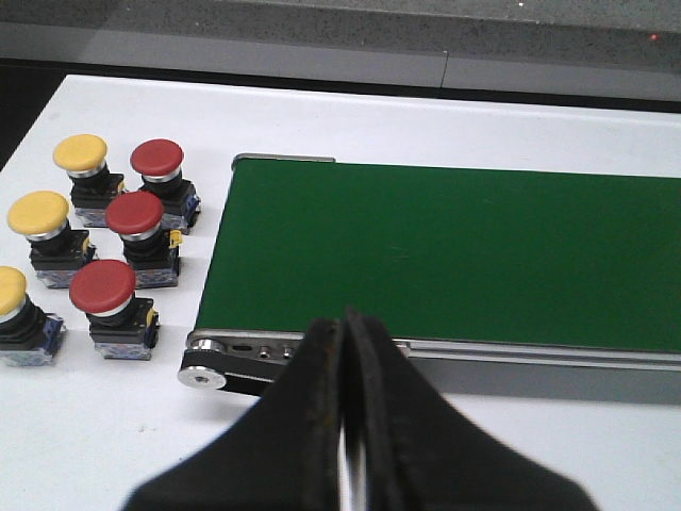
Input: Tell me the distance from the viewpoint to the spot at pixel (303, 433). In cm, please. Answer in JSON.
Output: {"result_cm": 7}
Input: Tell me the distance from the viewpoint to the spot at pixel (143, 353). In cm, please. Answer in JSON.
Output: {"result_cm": 36}
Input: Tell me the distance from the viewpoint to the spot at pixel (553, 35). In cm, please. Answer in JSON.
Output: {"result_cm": 50}
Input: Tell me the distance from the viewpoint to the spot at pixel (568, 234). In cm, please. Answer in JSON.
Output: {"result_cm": 36}
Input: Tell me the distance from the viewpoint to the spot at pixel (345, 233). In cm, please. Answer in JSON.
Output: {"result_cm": 36}
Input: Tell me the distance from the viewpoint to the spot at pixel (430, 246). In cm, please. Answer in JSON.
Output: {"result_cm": 35}
